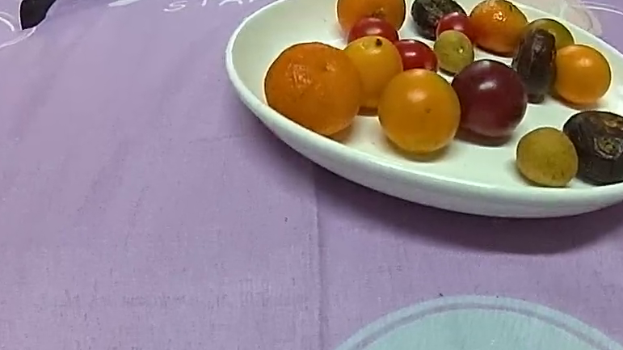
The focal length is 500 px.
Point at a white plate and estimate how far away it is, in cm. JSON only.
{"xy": [456, 191], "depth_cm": 16.6}
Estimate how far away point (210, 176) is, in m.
0.215
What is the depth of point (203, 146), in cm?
22.9
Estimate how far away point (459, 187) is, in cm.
16.5
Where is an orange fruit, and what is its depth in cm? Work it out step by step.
Position in the image: (313, 82)
Edges: (271, 65), (359, 105)
Size in the image = √((359 - 271)² + (105 - 65)²) = 97 px
True size ≈ 4.2 cm
Distance = focal length × true size / size in the image = 500 × 4.2 / 97 = 21.6 cm
